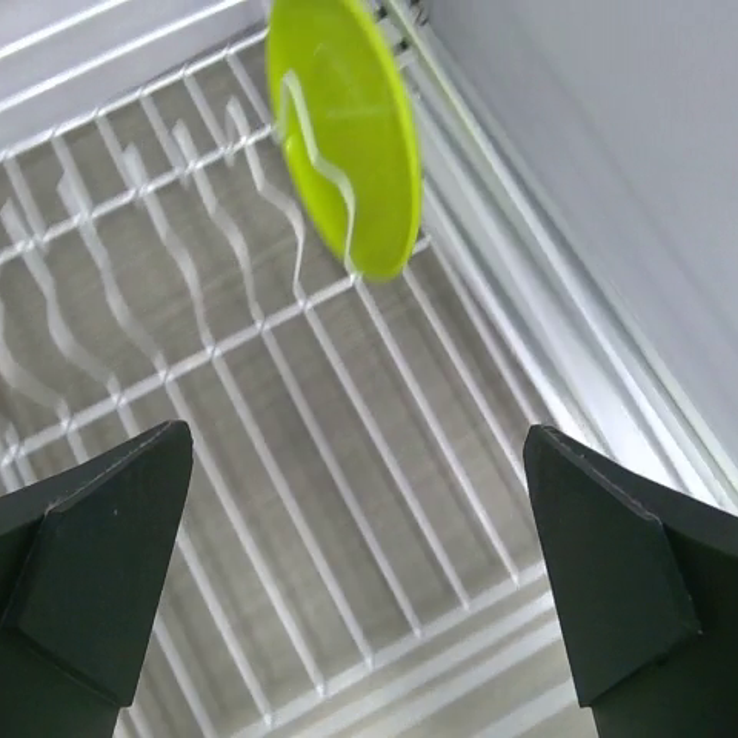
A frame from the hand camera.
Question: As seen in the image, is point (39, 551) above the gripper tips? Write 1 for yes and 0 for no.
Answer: 0

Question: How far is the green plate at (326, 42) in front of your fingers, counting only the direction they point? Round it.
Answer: 21 centimetres

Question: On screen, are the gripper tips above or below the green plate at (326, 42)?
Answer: below

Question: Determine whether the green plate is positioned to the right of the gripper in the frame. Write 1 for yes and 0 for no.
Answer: 0

